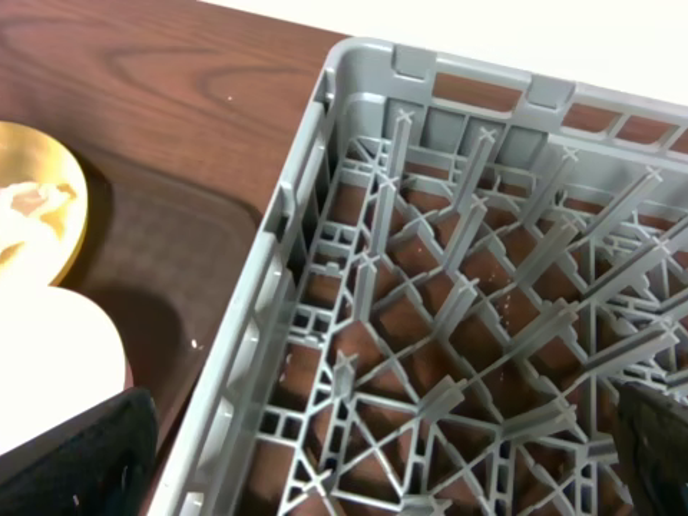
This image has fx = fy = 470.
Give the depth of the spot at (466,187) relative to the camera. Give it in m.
0.342 meters
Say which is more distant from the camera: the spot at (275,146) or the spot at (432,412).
The spot at (275,146)
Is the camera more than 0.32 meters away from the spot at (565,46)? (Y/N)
Y
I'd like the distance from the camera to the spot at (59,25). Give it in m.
0.459 meters
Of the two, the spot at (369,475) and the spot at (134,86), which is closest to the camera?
The spot at (369,475)
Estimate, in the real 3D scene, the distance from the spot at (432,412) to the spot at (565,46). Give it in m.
0.356 meters
